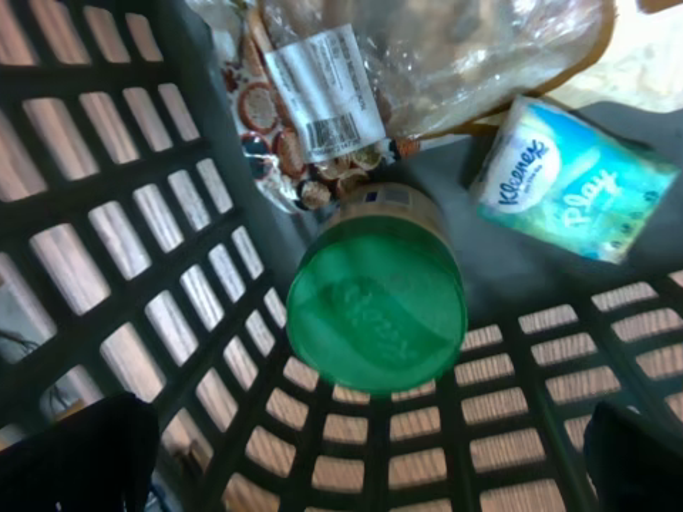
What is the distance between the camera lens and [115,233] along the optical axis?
15.7 centimetres

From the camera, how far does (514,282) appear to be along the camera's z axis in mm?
238

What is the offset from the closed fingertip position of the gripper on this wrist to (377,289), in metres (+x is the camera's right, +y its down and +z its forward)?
(0.009, -0.022, 0.069)

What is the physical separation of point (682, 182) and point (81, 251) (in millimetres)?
250

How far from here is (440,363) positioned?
169 millimetres

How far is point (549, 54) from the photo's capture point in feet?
0.586

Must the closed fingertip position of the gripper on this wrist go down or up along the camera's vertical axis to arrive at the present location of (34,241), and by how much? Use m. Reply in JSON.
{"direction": "up", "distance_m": 0.038}

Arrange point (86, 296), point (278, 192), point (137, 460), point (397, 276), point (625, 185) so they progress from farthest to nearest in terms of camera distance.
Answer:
1. point (278, 192)
2. point (625, 185)
3. point (397, 276)
4. point (86, 296)
5. point (137, 460)

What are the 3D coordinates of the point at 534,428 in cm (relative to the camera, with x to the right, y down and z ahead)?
(7.5, 6.7, 17.4)

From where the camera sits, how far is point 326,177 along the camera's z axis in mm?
214

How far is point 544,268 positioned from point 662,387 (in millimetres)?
81

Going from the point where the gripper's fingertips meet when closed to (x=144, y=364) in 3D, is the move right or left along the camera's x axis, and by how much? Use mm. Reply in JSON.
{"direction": "left", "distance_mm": 67}

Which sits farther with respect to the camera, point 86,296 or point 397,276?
point 397,276

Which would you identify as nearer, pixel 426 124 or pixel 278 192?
pixel 426 124

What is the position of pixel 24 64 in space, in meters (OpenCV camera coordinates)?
(-0.093, -0.056, 0.139)

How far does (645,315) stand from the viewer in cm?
20.0

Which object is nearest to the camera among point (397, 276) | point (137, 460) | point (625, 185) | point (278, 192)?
point (137, 460)

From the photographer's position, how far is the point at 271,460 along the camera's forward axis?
0.596 ft

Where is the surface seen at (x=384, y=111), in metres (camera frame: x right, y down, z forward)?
(0.018, -0.061, 0.194)

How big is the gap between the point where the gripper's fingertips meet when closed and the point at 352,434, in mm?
116

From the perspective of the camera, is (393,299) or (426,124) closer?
(393,299)

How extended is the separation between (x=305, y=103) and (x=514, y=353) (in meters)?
0.148

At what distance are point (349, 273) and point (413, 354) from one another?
3.9cm

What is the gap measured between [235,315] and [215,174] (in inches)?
2.64

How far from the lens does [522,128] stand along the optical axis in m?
0.187

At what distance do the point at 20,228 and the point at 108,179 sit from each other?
0.125ft

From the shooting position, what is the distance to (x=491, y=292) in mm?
242
